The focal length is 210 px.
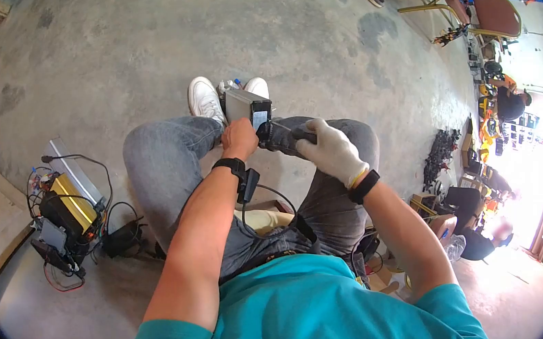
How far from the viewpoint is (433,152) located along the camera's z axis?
44.29 inches

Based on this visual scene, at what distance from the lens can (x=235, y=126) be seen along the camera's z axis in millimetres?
441

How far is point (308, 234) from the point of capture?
1.439ft

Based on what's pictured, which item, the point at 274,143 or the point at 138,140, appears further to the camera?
the point at 274,143

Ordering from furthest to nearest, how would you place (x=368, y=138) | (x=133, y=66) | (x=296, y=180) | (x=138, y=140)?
(x=296, y=180)
(x=133, y=66)
(x=368, y=138)
(x=138, y=140)

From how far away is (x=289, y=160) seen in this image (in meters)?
0.90

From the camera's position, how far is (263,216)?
1.758 ft

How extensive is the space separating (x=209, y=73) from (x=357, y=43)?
0.67 metres

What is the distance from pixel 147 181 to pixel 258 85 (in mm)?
538

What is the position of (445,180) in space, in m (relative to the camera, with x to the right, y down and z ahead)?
(1.380, 0.113, 1.248)

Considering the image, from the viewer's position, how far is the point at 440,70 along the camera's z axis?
0.95 m

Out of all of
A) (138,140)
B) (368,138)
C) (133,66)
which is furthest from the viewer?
(133,66)

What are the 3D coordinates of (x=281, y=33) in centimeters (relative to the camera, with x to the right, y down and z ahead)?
(4.0, -52.2, 69.2)

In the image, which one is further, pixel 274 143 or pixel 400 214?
pixel 274 143

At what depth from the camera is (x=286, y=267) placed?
1.067 ft

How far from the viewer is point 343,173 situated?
13.58 inches

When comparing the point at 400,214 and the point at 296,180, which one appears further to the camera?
the point at 296,180

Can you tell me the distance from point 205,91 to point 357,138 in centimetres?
48.8

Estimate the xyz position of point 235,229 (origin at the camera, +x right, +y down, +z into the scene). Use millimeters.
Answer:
(-70, 118, 395)

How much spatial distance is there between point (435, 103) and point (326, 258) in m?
1.38

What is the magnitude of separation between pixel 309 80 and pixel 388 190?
64.3cm

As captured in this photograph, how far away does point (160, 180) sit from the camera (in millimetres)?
283

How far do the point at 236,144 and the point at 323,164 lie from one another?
0.17 meters
